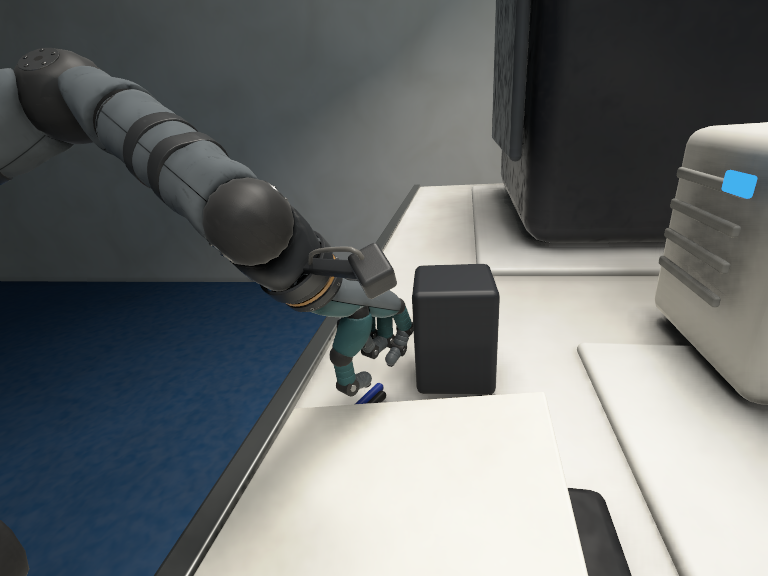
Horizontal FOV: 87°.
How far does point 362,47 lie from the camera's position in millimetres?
2436

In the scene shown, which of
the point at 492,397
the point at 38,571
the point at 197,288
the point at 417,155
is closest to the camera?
the point at 492,397

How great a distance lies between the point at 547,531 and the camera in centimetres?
25.2

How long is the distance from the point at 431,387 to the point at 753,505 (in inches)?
10.89

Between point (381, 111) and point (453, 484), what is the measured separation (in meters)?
2.590

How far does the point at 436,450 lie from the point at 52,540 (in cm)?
159.2

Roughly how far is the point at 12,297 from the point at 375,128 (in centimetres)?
328.1

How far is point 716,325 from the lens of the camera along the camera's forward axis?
0.431m

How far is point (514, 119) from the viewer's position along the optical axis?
2.618 ft

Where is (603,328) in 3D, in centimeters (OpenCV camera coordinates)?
(31.1, 5.7, 57.3)

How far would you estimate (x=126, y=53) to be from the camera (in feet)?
8.876

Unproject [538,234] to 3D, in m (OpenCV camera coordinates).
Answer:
(0.324, -0.112, 0.847)

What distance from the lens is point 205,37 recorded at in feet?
8.448

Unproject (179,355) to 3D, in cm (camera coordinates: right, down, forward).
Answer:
(-115.0, 38.0, 227.6)

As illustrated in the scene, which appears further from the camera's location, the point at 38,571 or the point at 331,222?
the point at 331,222

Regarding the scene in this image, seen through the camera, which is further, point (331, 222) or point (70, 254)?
point (70, 254)

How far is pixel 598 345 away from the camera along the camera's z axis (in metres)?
0.514

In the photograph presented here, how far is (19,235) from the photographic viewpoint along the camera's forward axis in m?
3.493

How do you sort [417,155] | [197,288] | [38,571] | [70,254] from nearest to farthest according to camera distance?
[38,571]
[417,155]
[197,288]
[70,254]

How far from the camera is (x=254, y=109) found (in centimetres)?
270.0

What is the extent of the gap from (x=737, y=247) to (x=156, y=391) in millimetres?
2218

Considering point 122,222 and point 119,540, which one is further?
point 122,222

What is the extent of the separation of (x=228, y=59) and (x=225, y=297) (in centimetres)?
159.9
